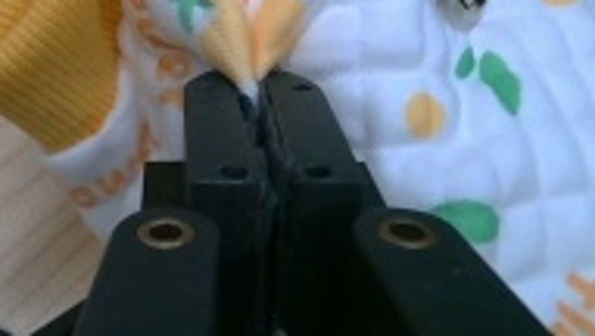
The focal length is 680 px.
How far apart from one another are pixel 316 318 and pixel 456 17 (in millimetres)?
50

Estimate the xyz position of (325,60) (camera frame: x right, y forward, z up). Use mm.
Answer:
(4, 97, 15)

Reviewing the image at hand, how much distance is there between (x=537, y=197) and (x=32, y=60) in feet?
0.245

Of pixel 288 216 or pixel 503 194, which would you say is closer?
pixel 288 216

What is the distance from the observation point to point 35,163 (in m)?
0.165

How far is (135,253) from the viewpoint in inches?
2.63

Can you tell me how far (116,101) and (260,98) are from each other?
3.0 cm

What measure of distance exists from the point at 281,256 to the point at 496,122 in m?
0.041

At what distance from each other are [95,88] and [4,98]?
0.050 ft

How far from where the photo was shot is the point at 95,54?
10.5 cm

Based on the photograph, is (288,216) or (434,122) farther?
(434,122)

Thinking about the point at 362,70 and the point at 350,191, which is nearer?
the point at 350,191

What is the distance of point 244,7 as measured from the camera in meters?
0.095

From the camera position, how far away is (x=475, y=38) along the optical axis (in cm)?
10.5

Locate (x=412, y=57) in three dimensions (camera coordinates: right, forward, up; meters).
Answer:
(0.016, 0.098, 0.016)

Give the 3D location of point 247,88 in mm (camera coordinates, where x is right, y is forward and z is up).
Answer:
(-7, 95, 11)

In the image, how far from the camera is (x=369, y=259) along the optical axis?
0.228 ft

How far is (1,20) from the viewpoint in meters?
0.096

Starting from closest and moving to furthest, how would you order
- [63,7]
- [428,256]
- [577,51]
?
[428,256] → [63,7] → [577,51]

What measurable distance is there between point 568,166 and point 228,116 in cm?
5.0

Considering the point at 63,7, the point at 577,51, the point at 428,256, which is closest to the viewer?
the point at 428,256

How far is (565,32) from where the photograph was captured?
0.115 m

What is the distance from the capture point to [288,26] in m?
0.095
